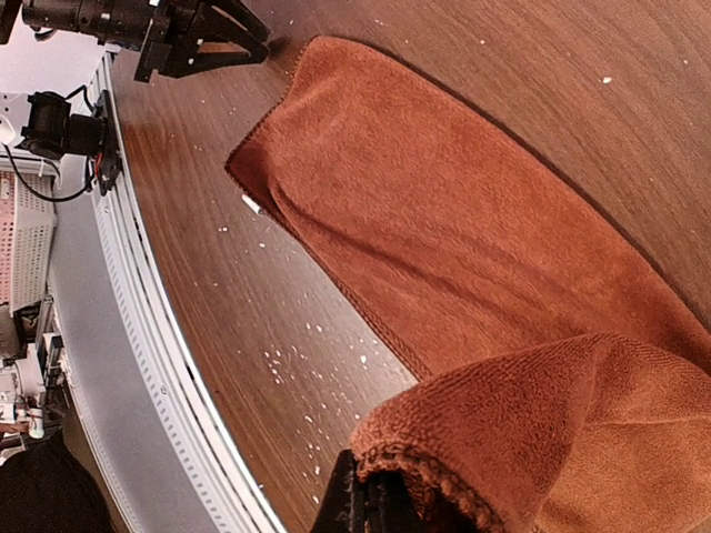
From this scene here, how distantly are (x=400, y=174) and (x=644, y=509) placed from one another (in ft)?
0.835

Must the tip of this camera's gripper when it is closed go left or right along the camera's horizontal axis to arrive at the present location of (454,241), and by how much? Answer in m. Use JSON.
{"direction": "right", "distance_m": 0.053}

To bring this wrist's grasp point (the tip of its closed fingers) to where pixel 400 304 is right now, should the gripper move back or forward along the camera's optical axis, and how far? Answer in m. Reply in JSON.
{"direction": "forward", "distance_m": 0.139}

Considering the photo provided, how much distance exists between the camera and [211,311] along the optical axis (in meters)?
0.332

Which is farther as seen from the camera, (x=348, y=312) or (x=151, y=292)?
(x=151, y=292)

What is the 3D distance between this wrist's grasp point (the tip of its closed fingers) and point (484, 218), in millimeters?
153

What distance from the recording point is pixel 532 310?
19.1 centimetres

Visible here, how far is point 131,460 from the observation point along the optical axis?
0.473m

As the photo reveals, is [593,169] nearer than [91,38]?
Yes

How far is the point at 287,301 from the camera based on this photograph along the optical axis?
0.923ft

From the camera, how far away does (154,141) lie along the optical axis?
0.391 meters

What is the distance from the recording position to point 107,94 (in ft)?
1.599

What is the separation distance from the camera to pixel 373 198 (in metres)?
0.239

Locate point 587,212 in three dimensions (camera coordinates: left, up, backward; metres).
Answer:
(-0.119, 0.027, -0.173)

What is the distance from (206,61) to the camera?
0.827 feet

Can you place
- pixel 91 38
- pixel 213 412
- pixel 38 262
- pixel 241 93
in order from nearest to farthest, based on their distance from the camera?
1. pixel 241 93
2. pixel 213 412
3. pixel 91 38
4. pixel 38 262

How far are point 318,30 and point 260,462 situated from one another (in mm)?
379

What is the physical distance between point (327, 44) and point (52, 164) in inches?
30.17

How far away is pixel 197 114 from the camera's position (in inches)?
13.51

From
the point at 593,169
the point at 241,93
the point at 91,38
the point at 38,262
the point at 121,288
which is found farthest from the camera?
the point at 38,262

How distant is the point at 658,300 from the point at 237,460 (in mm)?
371

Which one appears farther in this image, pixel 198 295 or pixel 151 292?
pixel 151 292

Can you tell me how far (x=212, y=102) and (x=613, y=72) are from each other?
33.9 centimetres

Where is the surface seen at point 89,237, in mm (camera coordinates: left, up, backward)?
(449, 45, -511)

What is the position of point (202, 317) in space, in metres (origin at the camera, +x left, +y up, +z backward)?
(0.153, -0.051, -0.340)

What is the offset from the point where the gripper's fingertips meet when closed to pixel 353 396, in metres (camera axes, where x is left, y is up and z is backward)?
(0.007, -0.038, -0.161)

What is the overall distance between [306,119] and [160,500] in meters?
0.557
